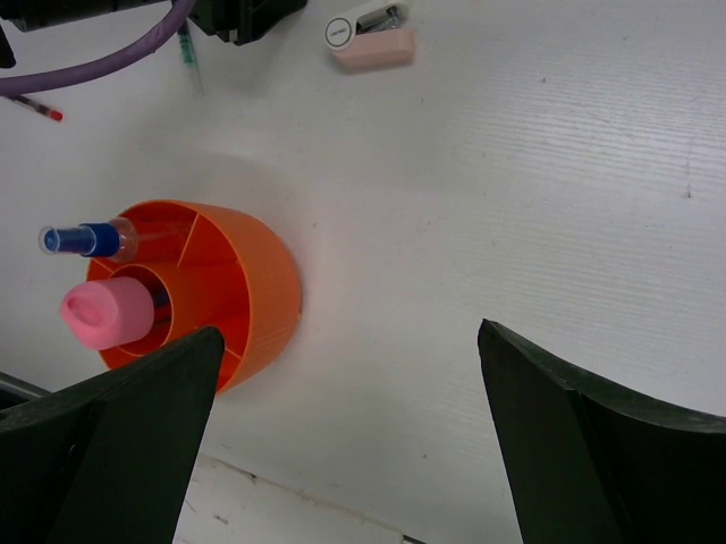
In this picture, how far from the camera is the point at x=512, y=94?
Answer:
0.323 m
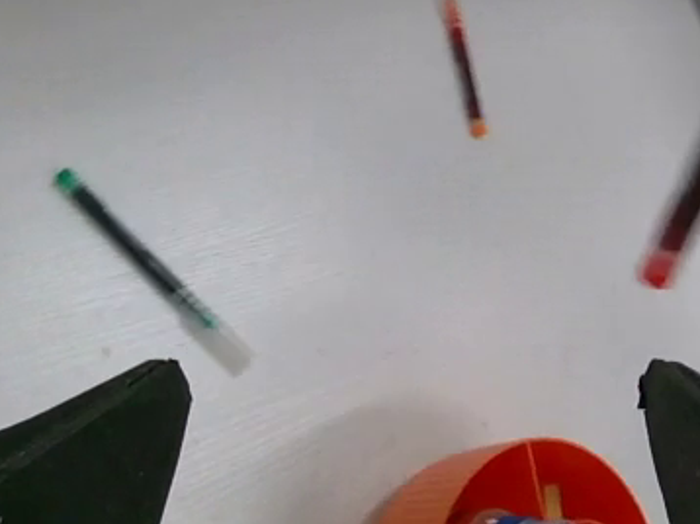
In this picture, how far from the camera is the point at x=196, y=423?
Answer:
0.416 m
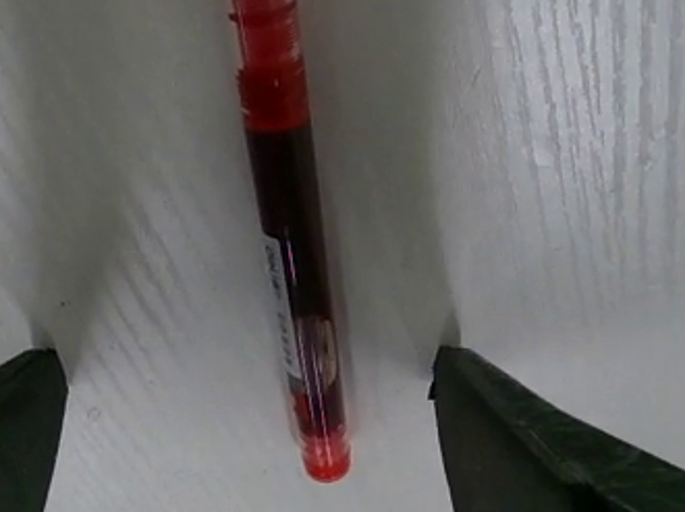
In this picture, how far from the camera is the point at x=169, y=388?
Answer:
0.150 m
